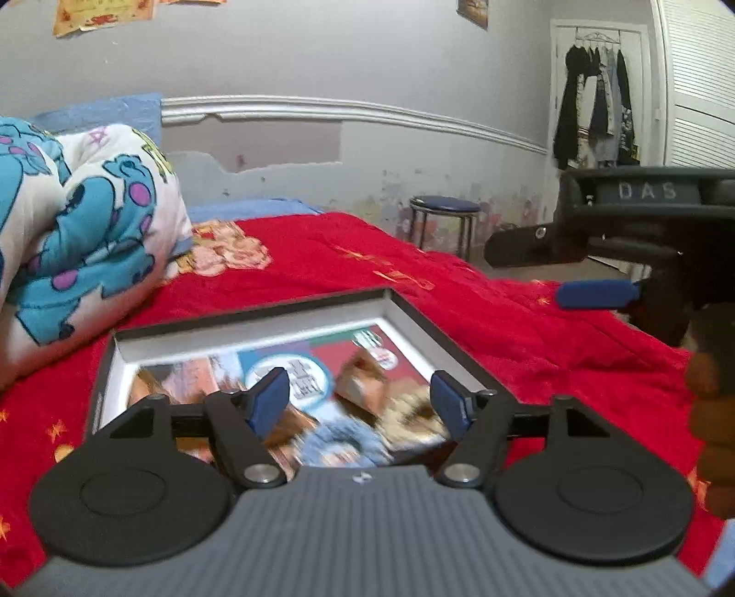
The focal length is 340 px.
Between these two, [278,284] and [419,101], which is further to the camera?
[419,101]

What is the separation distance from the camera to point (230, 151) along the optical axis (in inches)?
43.31

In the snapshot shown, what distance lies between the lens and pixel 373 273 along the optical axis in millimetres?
525

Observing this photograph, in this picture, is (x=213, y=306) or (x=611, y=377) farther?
(x=213, y=306)

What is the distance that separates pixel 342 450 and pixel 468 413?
0.566 ft

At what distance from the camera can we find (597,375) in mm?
324

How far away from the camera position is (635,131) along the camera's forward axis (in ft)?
5.734

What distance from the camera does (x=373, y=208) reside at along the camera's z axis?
158.2cm

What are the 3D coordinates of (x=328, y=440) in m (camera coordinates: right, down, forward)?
(-0.026, 0.111, 0.237)

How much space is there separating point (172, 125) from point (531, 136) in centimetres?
244.4

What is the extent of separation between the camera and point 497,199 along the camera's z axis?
2202 mm

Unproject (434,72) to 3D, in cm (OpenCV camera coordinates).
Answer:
(37.6, -114.2, 149.5)

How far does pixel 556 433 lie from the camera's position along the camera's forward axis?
0.068 m

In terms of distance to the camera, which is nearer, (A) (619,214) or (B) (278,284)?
(A) (619,214)

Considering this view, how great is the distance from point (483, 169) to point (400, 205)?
742mm

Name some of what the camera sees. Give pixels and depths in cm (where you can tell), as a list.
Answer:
- red blanket (528, 340): 37.7 cm
- printed booklet (294, 372)
- shallow black box (257, 317): 35.1 cm

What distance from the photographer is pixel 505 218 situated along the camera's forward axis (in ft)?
7.726

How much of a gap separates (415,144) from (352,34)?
643 mm
